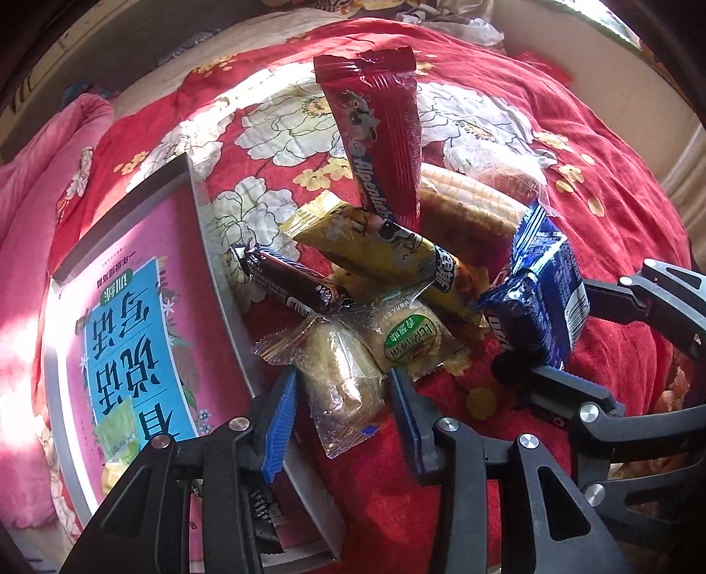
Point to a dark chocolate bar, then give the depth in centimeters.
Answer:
(289, 283), 12.8 centimeters

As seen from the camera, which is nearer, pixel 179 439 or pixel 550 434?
pixel 550 434

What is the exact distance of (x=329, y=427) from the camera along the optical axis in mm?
100

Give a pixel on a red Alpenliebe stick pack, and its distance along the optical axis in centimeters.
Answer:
[382, 137], 8.2 centimeters

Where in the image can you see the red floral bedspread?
(596,177)

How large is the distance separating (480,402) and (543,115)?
0.300 meters

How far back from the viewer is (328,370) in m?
0.101

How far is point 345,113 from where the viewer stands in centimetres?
7.7

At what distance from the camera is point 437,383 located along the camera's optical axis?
12.7cm

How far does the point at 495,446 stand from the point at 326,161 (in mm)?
197

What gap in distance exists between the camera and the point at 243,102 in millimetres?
241

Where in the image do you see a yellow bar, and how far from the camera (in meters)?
[388,254], 0.110 meters

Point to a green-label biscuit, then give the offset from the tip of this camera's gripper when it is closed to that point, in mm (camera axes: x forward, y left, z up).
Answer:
(408,338), offset (-25, -24, 21)

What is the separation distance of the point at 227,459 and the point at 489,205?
0.146 metres

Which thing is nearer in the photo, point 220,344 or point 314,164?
point 220,344

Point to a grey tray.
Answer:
(221, 283)

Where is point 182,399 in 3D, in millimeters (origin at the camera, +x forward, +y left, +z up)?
(137, 101, -59)

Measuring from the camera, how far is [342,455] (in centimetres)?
11.8

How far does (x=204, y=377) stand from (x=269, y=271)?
0.075 metres

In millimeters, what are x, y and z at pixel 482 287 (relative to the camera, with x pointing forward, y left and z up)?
(113, -61, 7)

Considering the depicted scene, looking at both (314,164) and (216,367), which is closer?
(216,367)

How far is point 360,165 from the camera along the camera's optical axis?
0.093 m

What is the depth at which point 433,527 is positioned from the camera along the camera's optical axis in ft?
0.320
